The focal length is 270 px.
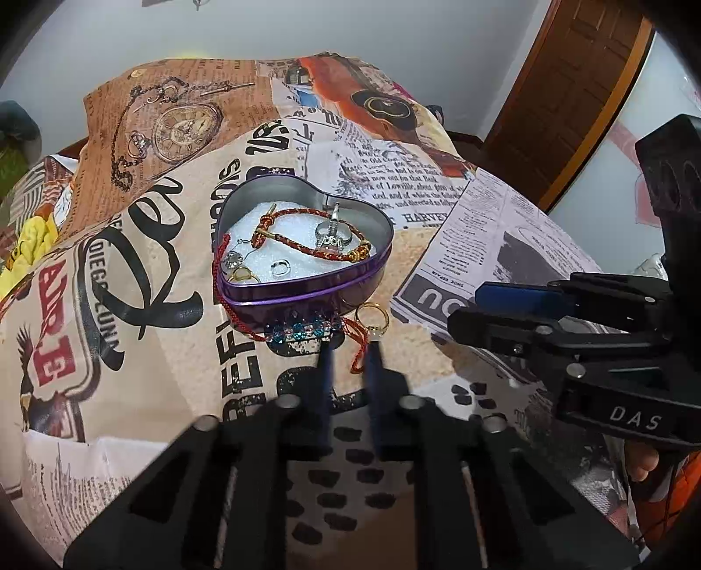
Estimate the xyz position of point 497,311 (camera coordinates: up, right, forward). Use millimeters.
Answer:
(-13, 66, 109)

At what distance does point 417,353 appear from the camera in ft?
0.446

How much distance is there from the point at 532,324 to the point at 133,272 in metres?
0.232

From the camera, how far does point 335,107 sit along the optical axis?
45.0 cm

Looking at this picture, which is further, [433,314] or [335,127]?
[335,127]

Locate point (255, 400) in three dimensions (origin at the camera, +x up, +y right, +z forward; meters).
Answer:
(-0.050, -0.040, 0.101)

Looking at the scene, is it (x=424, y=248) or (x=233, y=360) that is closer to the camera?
(x=233, y=360)

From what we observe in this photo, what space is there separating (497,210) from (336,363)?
225mm

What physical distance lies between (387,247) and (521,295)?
0.256 ft

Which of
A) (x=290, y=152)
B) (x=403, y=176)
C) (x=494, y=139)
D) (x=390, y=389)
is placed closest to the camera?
(x=390, y=389)

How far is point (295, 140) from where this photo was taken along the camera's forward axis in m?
0.244

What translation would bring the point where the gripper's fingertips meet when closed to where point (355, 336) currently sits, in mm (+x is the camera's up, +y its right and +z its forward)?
(7, 2, 6)

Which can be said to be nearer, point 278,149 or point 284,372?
point 284,372

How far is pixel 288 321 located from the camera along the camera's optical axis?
0.126 m

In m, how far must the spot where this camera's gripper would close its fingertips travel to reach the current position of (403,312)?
0.042

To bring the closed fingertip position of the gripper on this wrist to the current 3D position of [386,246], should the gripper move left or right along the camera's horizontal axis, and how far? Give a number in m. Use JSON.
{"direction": "right", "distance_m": 0.018}

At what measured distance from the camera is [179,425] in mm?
95

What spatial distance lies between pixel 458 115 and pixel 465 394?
2.082 meters

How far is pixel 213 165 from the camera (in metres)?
0.208

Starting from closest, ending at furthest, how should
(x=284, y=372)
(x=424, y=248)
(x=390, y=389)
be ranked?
(x=390, y=389) → (x=284, y=372) → (x=424, y=248)

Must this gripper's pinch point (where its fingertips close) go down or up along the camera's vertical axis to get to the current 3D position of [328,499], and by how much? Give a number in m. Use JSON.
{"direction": "down", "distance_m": 0.048}

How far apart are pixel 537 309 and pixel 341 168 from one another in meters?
0.192

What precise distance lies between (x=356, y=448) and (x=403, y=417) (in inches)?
1.39

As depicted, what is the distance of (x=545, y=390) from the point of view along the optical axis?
0.119 metres

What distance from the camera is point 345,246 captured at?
143mm

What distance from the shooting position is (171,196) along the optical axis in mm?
188

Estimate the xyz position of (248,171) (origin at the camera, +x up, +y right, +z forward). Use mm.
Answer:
(86, -80, 186)
